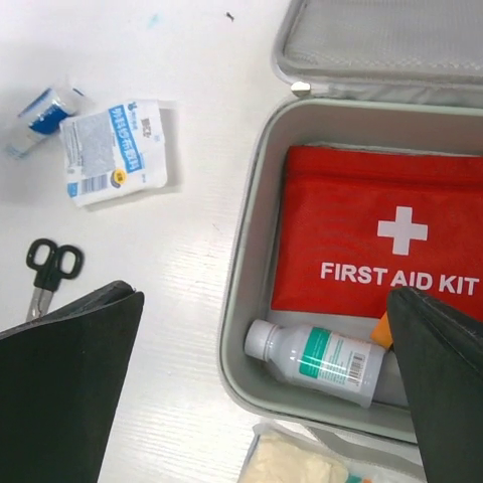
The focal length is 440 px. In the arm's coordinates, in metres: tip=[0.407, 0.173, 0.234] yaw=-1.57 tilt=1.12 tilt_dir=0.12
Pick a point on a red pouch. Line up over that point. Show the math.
Red pouch: pixel (399, 220)
Where the gripper would land: (328, 320)
Error right in the picture ≈ 0.058 m
Error up in the picture ≈ 0.073 m
Picture right, in the arm's axes = (cos(yaw), sin(yaw)) = (cos(-1.57), sin(-1.57)) = (0.001, -1.000)
Picture up, in the arm's axes = (-sin(yaw), cos(yaw)) = (1.000, 0.001)
Move = error right × picture right + error up × picture up = 0.058 × (0.001, -1.000) + 0.073 × (1.000, 0.001) = (0.073, -0.058) m
Target = tip + move = (0.407, 0.173) + (0.073, -0.058) = (0.480, 0.115) m
Length of the move = √(0.073² + (-0.058)²) = 0.093 m
Lined up before the move (within 0.02 m)? 0.093 ≥ 0.02, so no
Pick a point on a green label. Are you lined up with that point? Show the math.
Green label: pixel (319, 336)
Where the gripper would land: (328, 320)
Error right in the picture ≈ -0.003 m
Error up in the picture ≈ -0.013 m
Picture right, in the arm's axes = (cos(yaw), sin(yaw)) = (cos(-1.57), sin(-1.57)) = (0.001, -1.000)
Picture up, in the arm's axes = (-sin(yaw), cos(yaw)) = (1.000, 0.001)
Move = error right × picture right + error up × picture up = -0.003 × (0.001, -1.000) + (-0.013) × (1.000, 0.001) = (-0.013, 0.003) m
Target = tip + move = (0.407, 0.173) + (-0.013, 0.003) = (0.394, 0.176) m
Length of the move = √((-0.013)² + 0.003²) = 0.013 m
Lined up (within 0.02 m)? 0.013 < 0.02, so yes
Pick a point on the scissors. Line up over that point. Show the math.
Scissors: pixel (49, 269)
Where the gripper would land: (328, 320)
Error right in the picture ≈ -0.270 m
Error up in the picture ≈ 0.050 m
Picture right, in the arm's axes = (cos(yaw), sin(yaw)) = (cos(-1.57), sin(-1.57)) = (0.001, -1.000)
Picture up, in the arm's axes = (-sin(yaw), cos(yaw)) = (1.000, 0.001)
Move = error right × picture right + error up × picture up = -0.270 × (0.001, -1.000) + 0.050 × (1.000, 0.001) = (0.050, 0.270) m
Target = tip + move = (0.407, 0.173) + (0.050, 0.270) = (0.457, 0.443) m
Length of the move = √(0.050² + 0.270²) = 0.275 m
Lined up before the move (within 0.02 m)? 0.275 ≥ 0.02, so no
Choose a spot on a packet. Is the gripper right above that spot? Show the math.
Packet: pixel (112, 138)
Where the gripper would land: (328, 320)
Error right in the picture ≈ -0.203 m
Error up in the picture ≈ 0.174 m
Picture right, in the arm's axes = (cos(yaw), sin(yaw)) = (cos(-1.57), sin(-1.57)) = (0.001, -1.000)
Picture up, in the arm's axes = (-sin(yaw), cos(yaw)) = (1.000, 0.001)
Move = error right × picture right + error up × picture up = -0.203 × (0.001, -1.000) + 0.174 × (1.000, 0.001) = (0.174, 0.203) m
Target = tip + move = (0.407, 0.173) + (0.174, 0.203) = (0.581, 0.376) m
Length of the move = √(0.174² + 0.203²) = 0.267 m
Lined up (within 0.02 m)? 0.267 ≥ 0.02, so no
